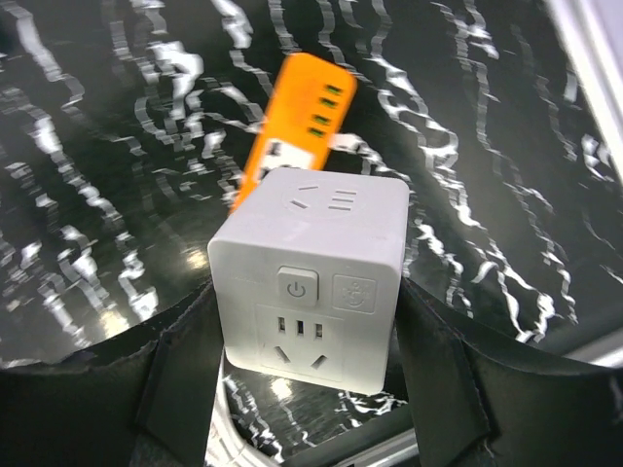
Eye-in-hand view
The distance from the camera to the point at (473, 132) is 29.6 centimeters.
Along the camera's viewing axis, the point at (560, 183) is 30.3 centimeters out.
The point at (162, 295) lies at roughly 33.2 centimeters from the camera.
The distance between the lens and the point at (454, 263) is 31.9 centimeters.
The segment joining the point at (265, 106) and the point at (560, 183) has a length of 24.3 centimeters.
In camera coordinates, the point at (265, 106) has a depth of 29.6 centimeters.
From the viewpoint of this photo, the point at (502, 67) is 28.6 centimeters away.
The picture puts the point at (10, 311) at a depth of 34.0 centimeters.
